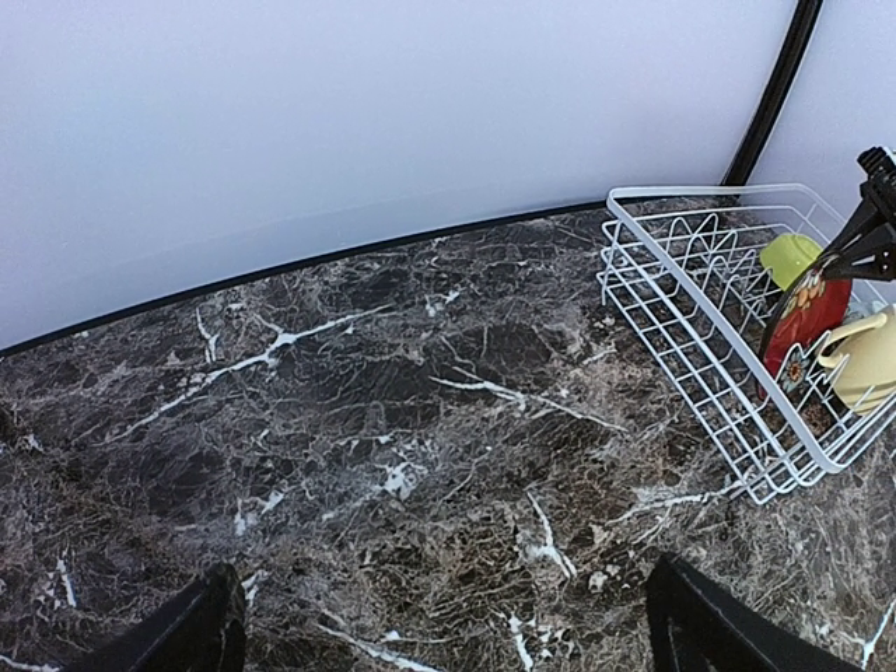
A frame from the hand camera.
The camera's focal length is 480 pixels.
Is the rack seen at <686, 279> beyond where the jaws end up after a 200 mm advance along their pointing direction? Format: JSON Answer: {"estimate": true}
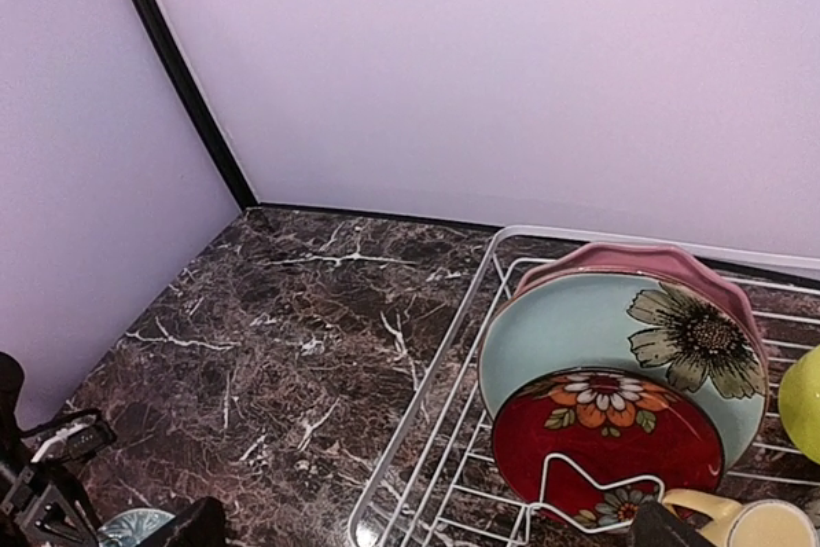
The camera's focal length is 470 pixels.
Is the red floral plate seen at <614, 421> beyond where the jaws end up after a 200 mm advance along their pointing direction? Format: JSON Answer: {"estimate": false}
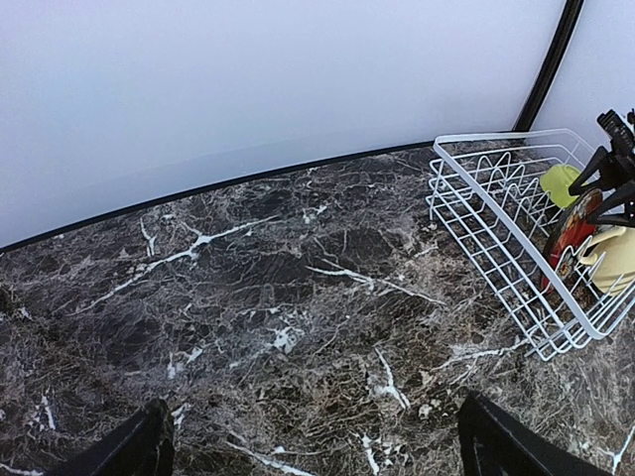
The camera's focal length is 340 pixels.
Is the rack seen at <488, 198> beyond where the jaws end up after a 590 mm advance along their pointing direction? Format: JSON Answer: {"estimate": false}
